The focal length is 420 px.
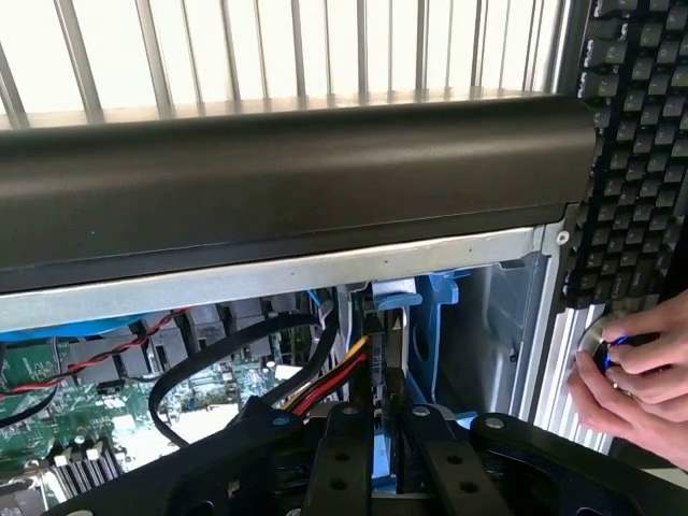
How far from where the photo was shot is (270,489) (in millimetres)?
99

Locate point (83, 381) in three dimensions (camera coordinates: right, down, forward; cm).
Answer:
(-12.8, 5.8, 20.6)

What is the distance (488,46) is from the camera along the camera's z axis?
281 millimetres

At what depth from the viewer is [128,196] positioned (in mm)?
105

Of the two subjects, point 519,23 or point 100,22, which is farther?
point 519,23

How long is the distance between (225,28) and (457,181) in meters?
0.194

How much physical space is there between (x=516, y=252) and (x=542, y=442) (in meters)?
0.064

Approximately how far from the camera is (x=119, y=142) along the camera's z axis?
10.5 centimetres

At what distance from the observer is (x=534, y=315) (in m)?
0.158

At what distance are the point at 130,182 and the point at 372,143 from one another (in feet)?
0.208

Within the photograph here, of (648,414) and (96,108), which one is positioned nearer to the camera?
(96,108)

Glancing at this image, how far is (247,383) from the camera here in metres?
0.322

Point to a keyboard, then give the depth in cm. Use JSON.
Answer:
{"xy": [634, 151], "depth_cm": 29.4}

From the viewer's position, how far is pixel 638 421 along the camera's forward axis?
0.381 meters

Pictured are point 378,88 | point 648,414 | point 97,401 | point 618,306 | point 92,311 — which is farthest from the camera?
point 618,306

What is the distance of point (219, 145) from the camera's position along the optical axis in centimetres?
10.8

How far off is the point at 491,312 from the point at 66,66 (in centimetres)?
26.2

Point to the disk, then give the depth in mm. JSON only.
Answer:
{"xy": [389, 288], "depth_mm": 151}

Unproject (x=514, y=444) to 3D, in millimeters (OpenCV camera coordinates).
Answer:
(38, 41, 94)
